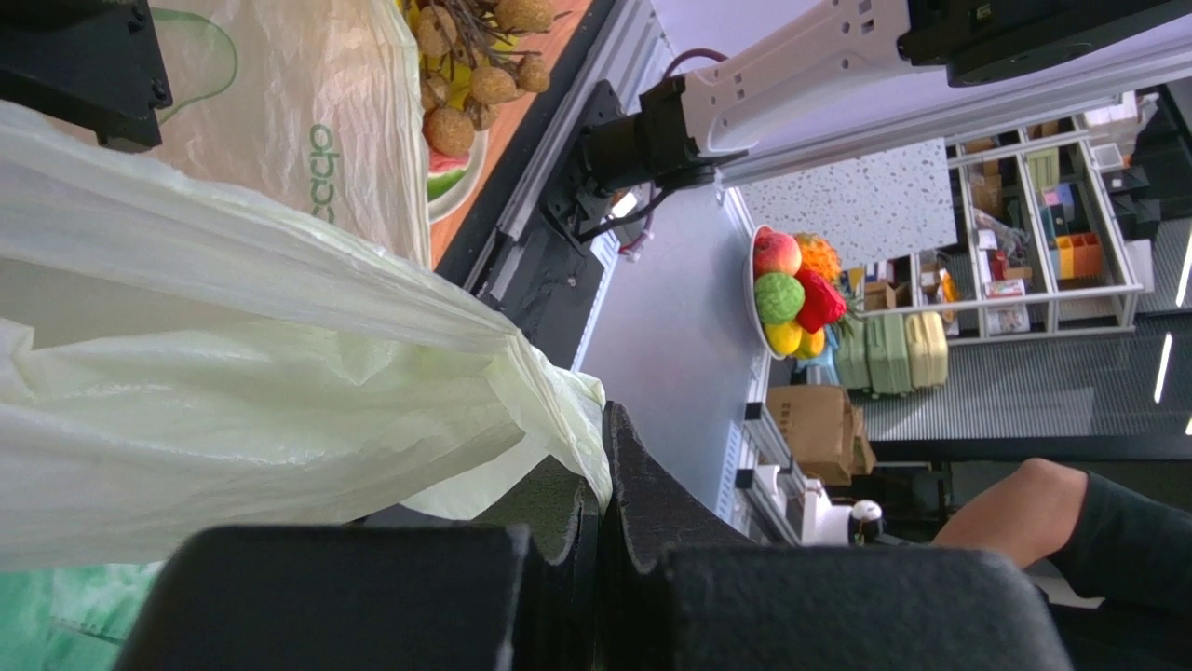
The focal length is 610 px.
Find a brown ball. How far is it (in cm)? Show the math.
Pixel: (449, 129)
Endpoints: (441, 153), (457, 110)
Apparent span = sqrt((457 - 441)^2 + (153 - 110)^2) = 46 px
Real span: about 2.6 cm
Depth = focal length * real span / apparent span = 610 * 2.6 / 46 = 34.5 cm
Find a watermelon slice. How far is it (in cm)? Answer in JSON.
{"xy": [449, 166], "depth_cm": 35.9}
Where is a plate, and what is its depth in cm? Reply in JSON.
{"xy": [759, 329], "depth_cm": 90.5}
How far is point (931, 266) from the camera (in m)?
4.193
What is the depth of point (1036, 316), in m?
3.919
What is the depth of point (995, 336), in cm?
405.9
